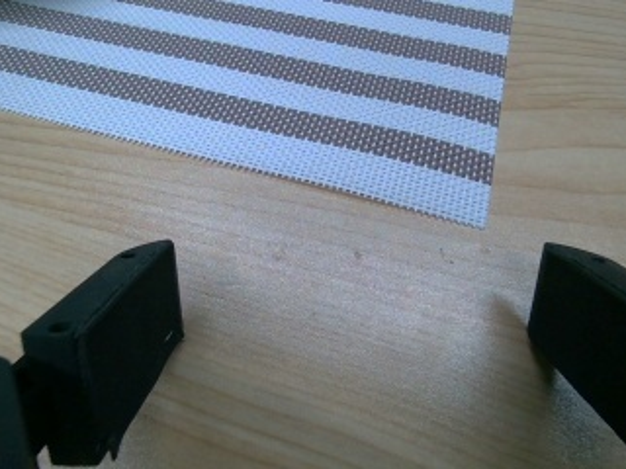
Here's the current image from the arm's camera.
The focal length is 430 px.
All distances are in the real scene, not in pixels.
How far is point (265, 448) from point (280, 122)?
9.1 cm
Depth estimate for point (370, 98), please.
13.6 cm
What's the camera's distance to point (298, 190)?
12.1 cm
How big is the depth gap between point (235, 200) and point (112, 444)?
5.4 cm
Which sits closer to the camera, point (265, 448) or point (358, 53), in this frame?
point (265, 448)
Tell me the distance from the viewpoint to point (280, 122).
13.2 cm
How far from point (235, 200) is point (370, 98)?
5.5 cm
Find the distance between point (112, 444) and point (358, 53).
13.3 cm
